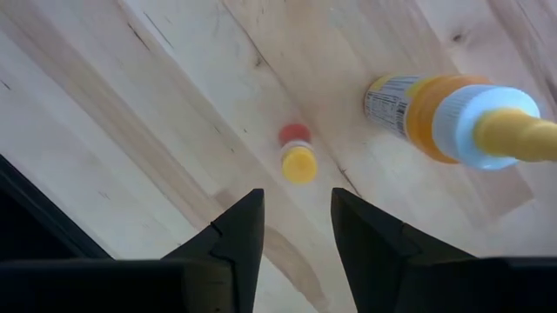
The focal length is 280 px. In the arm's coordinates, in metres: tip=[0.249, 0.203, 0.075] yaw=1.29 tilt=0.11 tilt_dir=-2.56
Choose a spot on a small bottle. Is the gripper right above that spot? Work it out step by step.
Small bottle: pixel (302, 156)
Going straight down, the gripper lands at: (304, 183)
Error right in the image ~ -0.002 m
Error up in the image ~ 0.013 m
Image right, in the arm's axes = (cos(yaw), sin(yaw)) = (cos(1.29), sin(1.29)) = (0.277, 0.961)
Image up, in the arm's axes = (-sin(yaw), cos(yaw)) = (-0.961, 0.277)
Move = error right * image right + error up * image up = -0.002 * (0.277, 0.961) + 0.013 * (-0.961, 0.277) = (-0.013, 0.002) m
New position = tip + move = (0.249, 0.203) + (-0.013, 0.002) = (0.236, 0.205) m
Length of the move = sqrt((-0.013)**2 + 0.002**2) = 0.013 m
Lined up (within 0.02 m)? 0.013 < 0.02, so yes
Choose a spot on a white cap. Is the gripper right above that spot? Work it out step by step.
White cap: pixel (476, 99)
Going straight down, the gripper lands at: (304, 183)
Error right in the image ~ 0.053 m
Error up in the image ~ 0.041 m
Image right, in the arm's axes = (cos(yaw), sin(yaw)) = (cos(1.29), sin(1.29)) = (0.277, 0.961)
Image up, in the arm's axes = (-sin(yaw), cos(yaw)) = (-0.961, 0.277)
Move = error right * image right + error up * image up = 0.053 * (0.277, 0.961) + 0.041 * (-0.961, 0.277) = (-0.025, 0.062) m
New position = tip + move = (0.249, 0.203) + (-0.025, 0.062) = (0.224, 0.265) m
Length of the move = sqrt((-0.025)**2 + 0.062**2) = 0.067 m
Lined up (within 0.02 m)? 0.067 >= 0.02, so no
